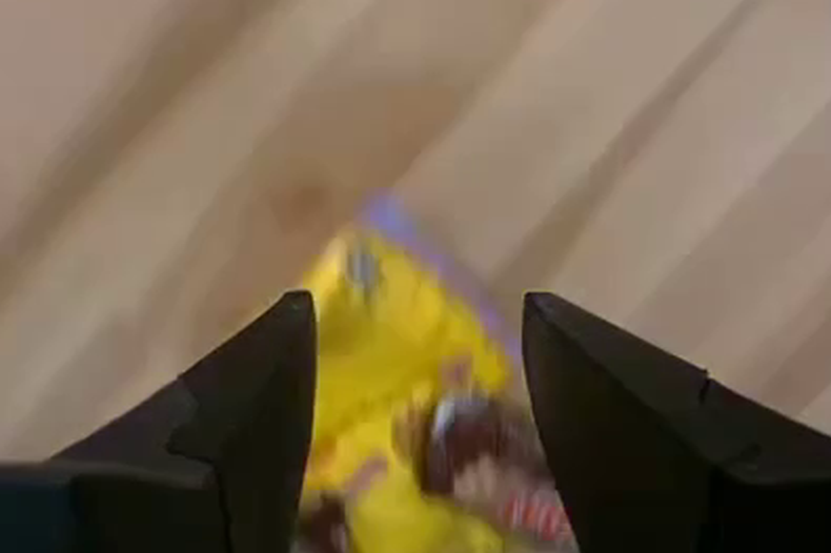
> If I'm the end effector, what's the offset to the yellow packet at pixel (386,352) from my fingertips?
0.2cm to the left, 6.9cm down, 9.9cm forward
